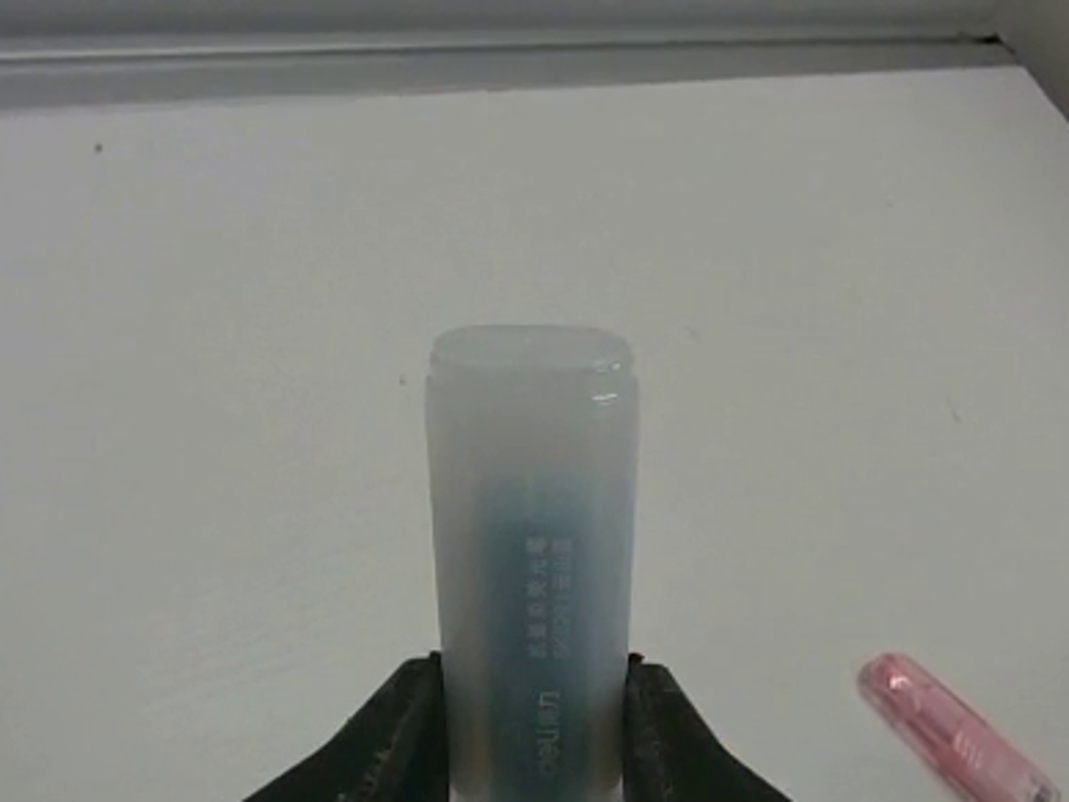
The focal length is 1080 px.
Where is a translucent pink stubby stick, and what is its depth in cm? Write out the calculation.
Location: (951, 737)
Edge pixels: (935, 770), (986, 719)
Apparent size = sqrt((986 - 935)^2 + (770 - 719)^2) = 72 px
Physical size: about 2.7 cm
Distance from the camera = focal length * physical size / apparent size = 1080 * 2.7 / 72 = 40.5 cm
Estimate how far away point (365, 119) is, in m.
0.441
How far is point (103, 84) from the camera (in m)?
0.398
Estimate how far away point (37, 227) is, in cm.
35.6
